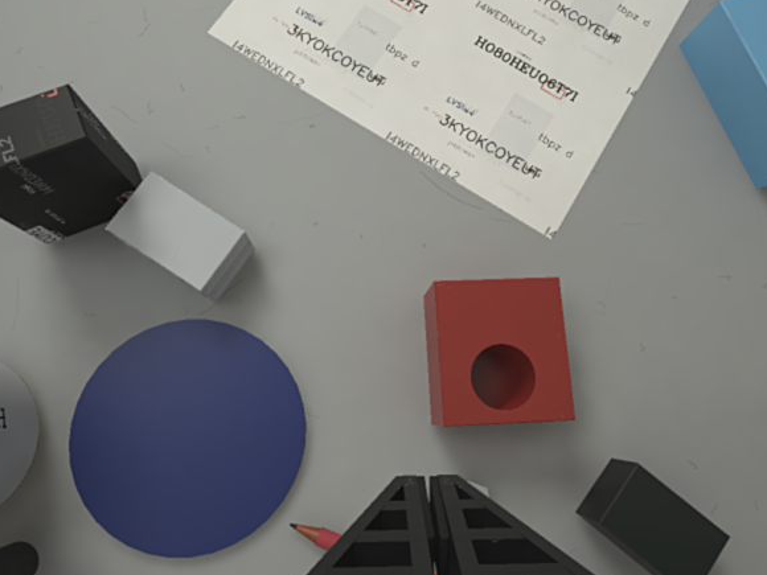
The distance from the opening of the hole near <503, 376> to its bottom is 0.027 m.
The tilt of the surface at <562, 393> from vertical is 90 degrees.
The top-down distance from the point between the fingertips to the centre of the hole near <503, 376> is 0.058 m.
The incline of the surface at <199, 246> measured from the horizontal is 0 degrees.
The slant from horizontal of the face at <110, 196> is 90 degrees.
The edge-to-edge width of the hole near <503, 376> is 0.028 m.
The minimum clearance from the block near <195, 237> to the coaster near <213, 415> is 0.009 m.
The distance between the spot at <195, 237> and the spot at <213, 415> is 0.080 m.
